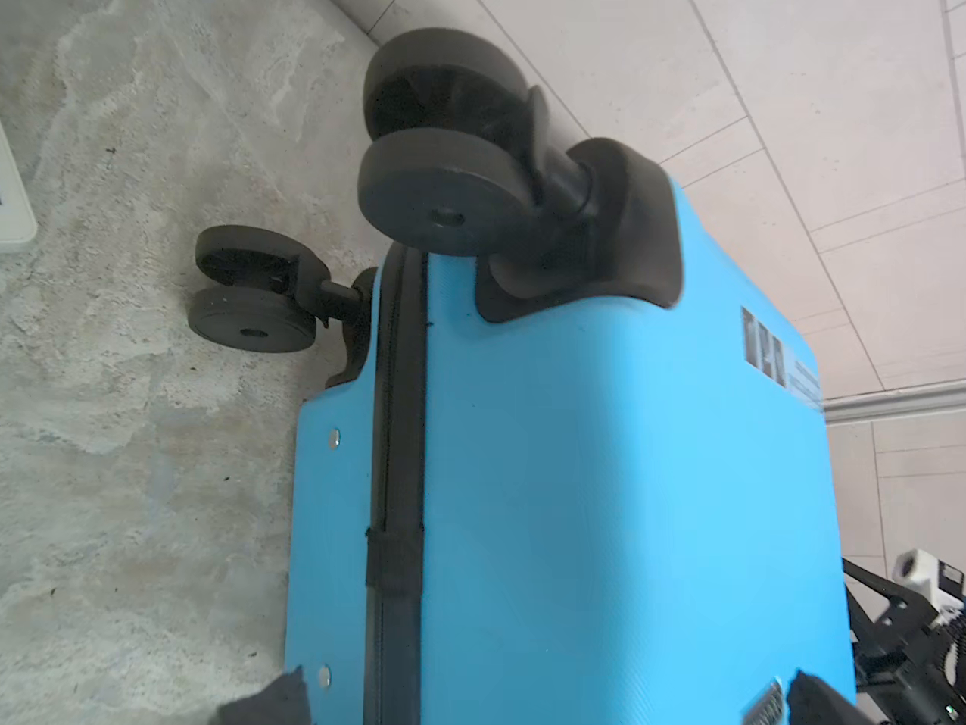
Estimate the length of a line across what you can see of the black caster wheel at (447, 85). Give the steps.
True size ≈ 5.1 cm
Endpoints: (364, 81), (528, 90)
Size in the image = √((528 - 364)² + (90 - 81)²) = 164 px
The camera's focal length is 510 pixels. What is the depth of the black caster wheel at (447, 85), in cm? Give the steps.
Distance = focal length × true size / size in the image = 510 × 5.1 / 164 = 15.9 cm
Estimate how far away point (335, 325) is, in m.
0.328
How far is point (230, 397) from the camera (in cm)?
27.7
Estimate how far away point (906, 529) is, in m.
0.783
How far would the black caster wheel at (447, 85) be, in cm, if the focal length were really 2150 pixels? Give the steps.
Distance = focal length × true size / size in the image = 2150 × 5.1 / 164 = 66.9 cm
